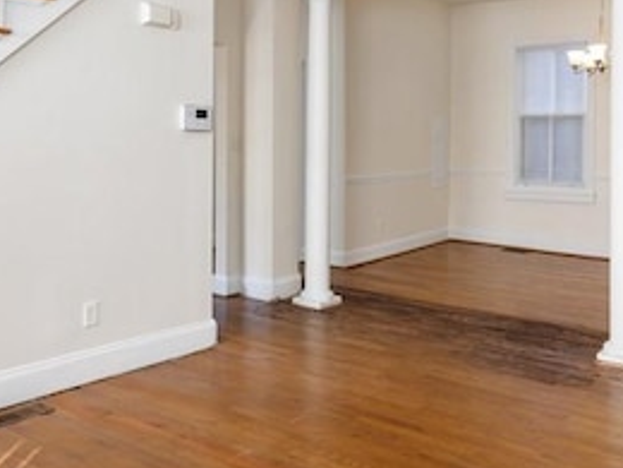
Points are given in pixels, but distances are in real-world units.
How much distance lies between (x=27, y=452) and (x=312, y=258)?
8.98ft

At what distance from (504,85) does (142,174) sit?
5.29 metres

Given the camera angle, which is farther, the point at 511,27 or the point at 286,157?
the point at 511,27

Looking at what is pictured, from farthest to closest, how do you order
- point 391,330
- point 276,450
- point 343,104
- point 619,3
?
point 343,104 → point 391,330 → point 619,3 → point 276,450

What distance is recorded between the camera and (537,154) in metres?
7.97

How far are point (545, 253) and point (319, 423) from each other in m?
5.08

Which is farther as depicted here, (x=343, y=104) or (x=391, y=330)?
(x=343, y=104)

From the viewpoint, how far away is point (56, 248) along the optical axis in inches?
146

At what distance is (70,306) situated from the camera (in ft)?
12.6

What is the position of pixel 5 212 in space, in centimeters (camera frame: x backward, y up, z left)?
(-348, 12, 146)

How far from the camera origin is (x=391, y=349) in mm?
4488

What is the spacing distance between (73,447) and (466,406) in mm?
1799

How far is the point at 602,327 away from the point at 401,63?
3829mm

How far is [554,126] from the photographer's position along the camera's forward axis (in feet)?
25.6

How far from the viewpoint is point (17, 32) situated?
11.1 feet

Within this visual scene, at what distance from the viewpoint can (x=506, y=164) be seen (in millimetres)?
8115

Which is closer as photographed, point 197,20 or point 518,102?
point 197,20

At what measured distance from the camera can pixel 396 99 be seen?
7615 mm

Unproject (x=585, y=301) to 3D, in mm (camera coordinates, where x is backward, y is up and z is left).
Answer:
(-5626, -505, -2156)

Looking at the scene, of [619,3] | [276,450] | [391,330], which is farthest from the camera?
[391,330]

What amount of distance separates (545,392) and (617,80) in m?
1.79

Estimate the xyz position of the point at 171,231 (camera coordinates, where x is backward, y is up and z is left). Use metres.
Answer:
(-4.26, 0.03, 0.82)

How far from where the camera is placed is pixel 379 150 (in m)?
7.44
